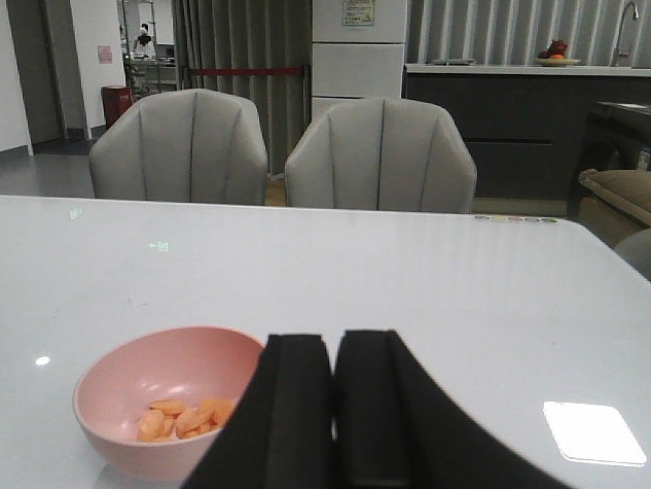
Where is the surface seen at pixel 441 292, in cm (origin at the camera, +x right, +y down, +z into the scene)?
(14.1, 5.9, 62.0)

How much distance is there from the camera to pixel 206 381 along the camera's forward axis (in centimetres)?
41.3

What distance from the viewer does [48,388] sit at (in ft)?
1.425

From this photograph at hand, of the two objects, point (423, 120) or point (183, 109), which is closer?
point (423, 120)

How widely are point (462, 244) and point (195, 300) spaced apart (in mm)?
407

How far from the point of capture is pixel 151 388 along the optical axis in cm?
40.1

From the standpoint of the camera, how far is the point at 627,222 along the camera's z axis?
137.7 cm

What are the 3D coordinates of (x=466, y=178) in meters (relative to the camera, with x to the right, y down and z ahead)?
(0.335, -0.157, 1.204)

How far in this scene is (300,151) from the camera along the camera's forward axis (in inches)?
50.05

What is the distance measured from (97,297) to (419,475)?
0.587 m

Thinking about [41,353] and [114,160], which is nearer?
[41,353]

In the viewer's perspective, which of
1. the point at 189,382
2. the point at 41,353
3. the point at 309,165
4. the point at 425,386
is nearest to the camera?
the point at 425,386

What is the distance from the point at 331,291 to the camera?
616 mm

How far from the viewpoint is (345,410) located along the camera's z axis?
0.094 metres

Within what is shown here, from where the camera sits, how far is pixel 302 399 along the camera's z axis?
0.090 m

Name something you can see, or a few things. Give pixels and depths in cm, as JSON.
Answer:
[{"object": "pink bowl", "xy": [150, 379], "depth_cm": 40.2}, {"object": "ham", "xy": [185, 419], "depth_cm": 38.2}, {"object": "cushioned seat", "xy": [617, 198], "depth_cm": 143.0}]

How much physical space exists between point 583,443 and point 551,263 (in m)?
0.366

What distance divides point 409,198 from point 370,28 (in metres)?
2.027
